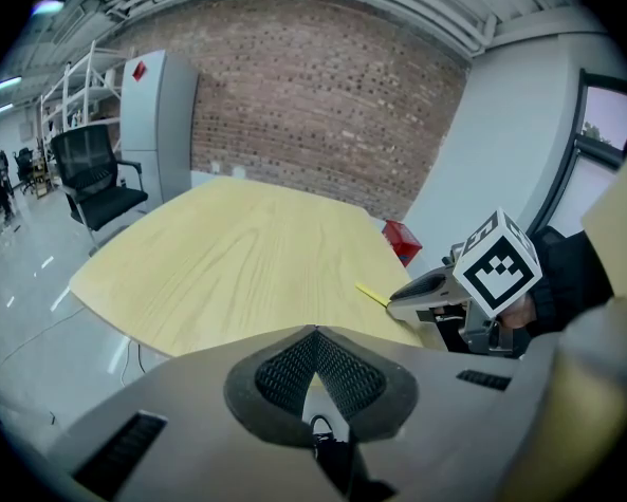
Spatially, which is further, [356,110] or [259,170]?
[259,170]

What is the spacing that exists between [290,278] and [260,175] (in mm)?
1631

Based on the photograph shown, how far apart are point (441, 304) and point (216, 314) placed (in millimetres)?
256

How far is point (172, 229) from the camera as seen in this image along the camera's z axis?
0.24m

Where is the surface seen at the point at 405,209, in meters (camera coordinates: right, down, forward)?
(1.085, -0.485, 1.699)

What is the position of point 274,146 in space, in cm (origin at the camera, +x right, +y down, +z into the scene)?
(-37.9, -101.4, 135.4)

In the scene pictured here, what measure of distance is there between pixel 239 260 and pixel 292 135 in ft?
5.01

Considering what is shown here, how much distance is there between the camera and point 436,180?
1.31 m

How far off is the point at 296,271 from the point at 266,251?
64 millimetres

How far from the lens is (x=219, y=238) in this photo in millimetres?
258

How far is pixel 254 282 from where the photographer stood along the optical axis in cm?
21.0

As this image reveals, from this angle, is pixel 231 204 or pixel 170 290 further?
pixel 231 204

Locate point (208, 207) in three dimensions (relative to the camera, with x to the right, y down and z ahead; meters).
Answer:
(-0.245, -0.101, 0.328)

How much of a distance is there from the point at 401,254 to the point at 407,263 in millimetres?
146

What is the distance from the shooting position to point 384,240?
1.405 ft

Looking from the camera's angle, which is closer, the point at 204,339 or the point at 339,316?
the point at 204,339

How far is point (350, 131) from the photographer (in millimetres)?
1249

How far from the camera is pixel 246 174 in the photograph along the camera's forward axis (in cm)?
152.7

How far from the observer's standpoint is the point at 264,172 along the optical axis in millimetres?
1514

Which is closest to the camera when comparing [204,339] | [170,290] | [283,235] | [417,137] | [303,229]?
[204,339]

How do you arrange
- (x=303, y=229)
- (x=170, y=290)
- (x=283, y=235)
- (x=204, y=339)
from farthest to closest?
(x=303, y=229)
(x=283, y=235)
(x=170, y=290)
(x=204, y=339)

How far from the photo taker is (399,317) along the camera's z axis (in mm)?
210

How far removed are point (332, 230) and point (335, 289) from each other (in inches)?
7.17
